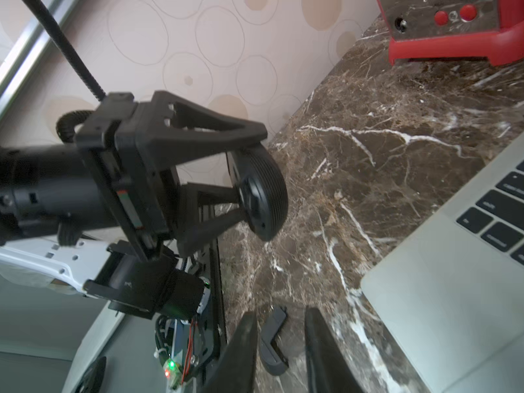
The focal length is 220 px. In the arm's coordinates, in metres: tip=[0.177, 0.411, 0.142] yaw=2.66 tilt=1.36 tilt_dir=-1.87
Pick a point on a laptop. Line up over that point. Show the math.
Laptop: pixel (481, 293)
Going straight down, the gripper lands at: (393, 377)
Error right in the picture ≈ 0.076 m
Error up in the picture ≈ 0.032 m
Picture right, in the arm's axes = (cos(yaw), sin(yaw)) = (cos(2.66), sin(2.66)) = (-0.886, 0.463)
Picture up, in the arm's axes = (-sin(yaw), cos(yaw)) = (-0.463, -0.886)
Move = error right · picture right + error up · picture up = 0.076 · (-0.886, 0.463) + 0.032 · (-0.463, -0.886) = (-0.082, 0.007) m
Target = tip + move = (0.177, 0.411) + (-0.082, 0.007) = (0.095, 0.418) m
Length of the move = √((-0.082)² + 0.007²) = 0.082 m
Lined up to begin with (within 0.02 m)? 0.082 ≥ 0.02, so no
